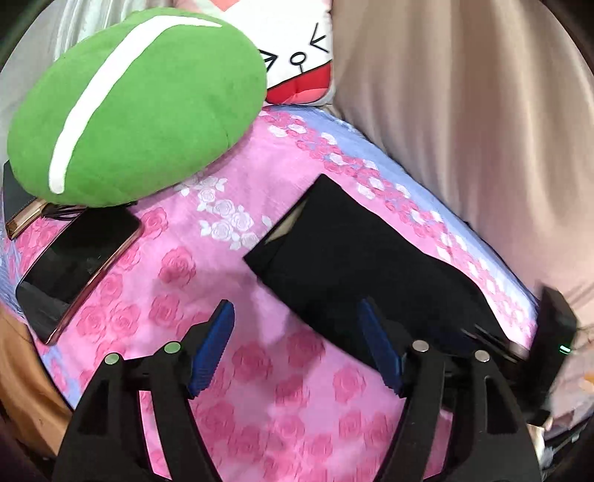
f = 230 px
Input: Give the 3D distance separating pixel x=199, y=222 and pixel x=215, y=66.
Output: Approximately 169 mm
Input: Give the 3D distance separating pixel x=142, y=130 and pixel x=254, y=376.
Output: Approximately 221 mm
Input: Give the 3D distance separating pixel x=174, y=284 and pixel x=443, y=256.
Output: Approximately 433 mm
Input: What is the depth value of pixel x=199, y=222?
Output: Approximately 224 mm
